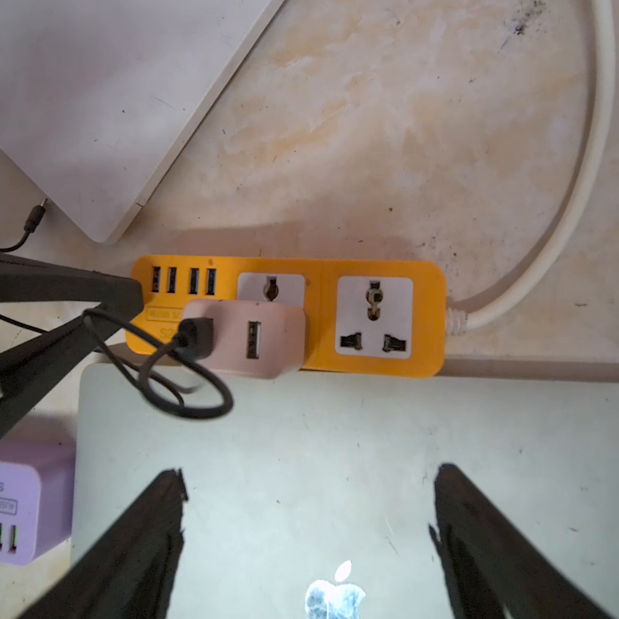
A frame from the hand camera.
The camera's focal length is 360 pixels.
Q1. Distance and direction, both horizontal and vertical, from the gripper's aim to the pale pink laptop charger at 250,338?
A1. Left: 2.0 centimeters, up: 1.9 centimeters.

Q2. distance from fingertips to the orange power strip at 428,313?
A2. 9.3 centimeters.

Q3. does the silver laptop at 397,423 fall within 6 centimeters of gripper tips
A3. No.

Q4. would 7.1 centimeters of forward travel leave the gripper short of the pale pink laptop charger at 250,338
A4. No.

